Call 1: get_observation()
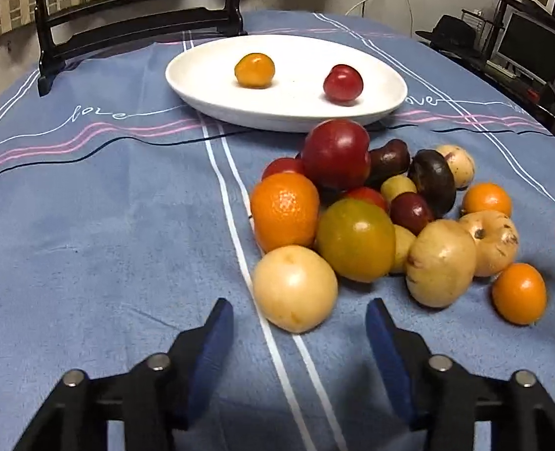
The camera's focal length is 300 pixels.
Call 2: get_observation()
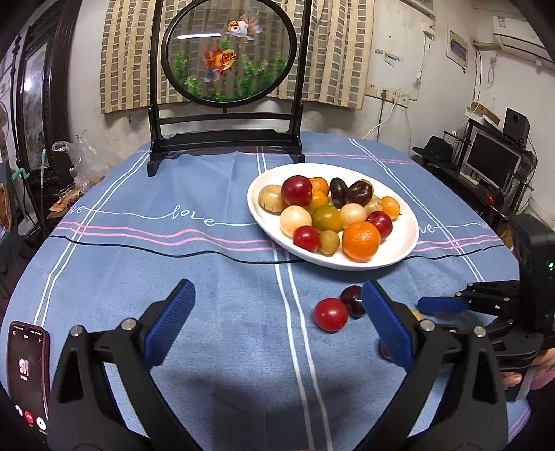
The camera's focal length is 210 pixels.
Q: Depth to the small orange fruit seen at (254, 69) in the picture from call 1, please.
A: 27.9 cm
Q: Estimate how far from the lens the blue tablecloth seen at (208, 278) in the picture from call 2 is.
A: 20.5 cm
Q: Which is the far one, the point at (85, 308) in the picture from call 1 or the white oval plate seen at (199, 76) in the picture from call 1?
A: The white oval plate seen at (199, 76) in the picture from call 1
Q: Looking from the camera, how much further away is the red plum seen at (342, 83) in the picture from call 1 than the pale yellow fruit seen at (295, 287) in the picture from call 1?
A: 13.9 cm
